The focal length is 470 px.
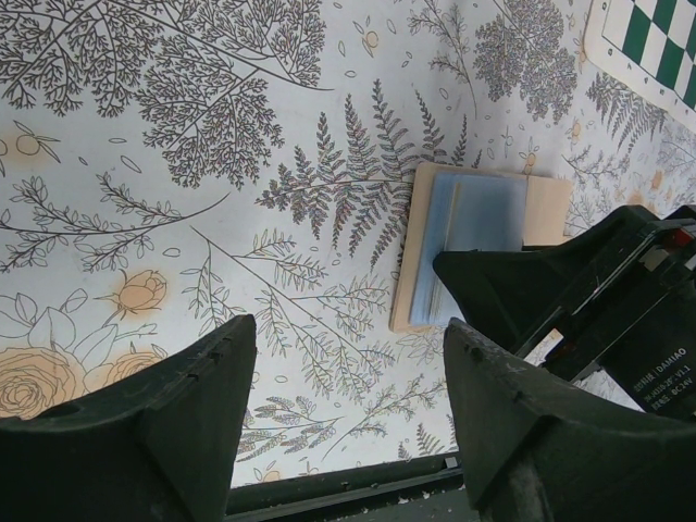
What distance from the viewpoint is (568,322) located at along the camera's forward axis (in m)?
0.218

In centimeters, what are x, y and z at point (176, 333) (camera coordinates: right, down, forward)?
(-7.6, 3.2, 20.7)

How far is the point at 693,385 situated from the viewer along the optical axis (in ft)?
0.623

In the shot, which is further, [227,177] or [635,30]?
[635,30]

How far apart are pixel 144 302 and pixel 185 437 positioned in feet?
0.406

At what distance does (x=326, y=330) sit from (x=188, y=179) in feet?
0.362

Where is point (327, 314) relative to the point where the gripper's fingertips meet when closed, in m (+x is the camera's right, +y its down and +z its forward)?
(-0.011, 0.009, 0.107)

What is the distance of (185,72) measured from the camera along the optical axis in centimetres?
18.4

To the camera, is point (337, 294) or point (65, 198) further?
point (337, 294)

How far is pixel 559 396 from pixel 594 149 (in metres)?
0.366

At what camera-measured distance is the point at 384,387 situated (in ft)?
0.979

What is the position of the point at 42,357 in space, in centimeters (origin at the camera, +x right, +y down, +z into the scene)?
(-11.6, 3.7, 17.8)

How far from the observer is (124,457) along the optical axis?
6.4 centimetres

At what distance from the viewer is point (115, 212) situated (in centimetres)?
18.1

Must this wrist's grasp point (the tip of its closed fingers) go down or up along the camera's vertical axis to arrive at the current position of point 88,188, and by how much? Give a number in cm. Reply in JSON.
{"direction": "up", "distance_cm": 4.7}

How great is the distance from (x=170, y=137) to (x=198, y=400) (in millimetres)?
128

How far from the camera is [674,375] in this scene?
0.639ft

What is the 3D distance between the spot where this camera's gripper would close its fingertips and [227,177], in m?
0.095

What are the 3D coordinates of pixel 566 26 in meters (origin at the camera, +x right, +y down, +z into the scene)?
(0.152, -0.163, 0.323)

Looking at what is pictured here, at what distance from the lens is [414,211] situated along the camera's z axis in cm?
27.6

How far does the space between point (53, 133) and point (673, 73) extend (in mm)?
511

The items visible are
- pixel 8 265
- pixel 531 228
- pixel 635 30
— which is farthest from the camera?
pixel 635 30

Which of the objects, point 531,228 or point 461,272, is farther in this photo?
point 531,228

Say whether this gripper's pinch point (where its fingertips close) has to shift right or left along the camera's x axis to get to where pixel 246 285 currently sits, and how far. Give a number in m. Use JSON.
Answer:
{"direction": "left", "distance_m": 0.048}

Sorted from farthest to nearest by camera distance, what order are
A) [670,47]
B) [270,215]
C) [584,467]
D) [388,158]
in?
[670,47] > [388,158] > [270,215] > [584,467]

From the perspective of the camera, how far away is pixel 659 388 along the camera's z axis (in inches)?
7.84

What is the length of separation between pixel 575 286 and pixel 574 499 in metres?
0.158
